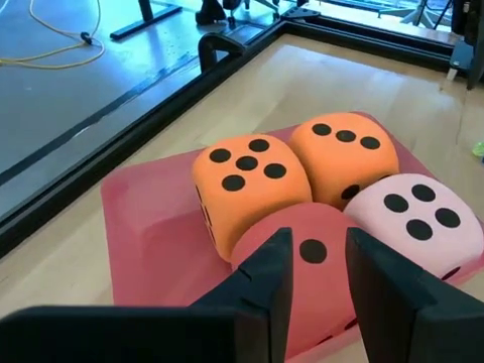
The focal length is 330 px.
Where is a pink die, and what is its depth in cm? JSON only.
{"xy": [408, 211], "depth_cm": 23.3}
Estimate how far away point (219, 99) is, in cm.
49.3
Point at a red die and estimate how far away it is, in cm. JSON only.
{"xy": [324, 317], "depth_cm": 18.5}
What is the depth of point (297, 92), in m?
0.520
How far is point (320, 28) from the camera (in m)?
0.671
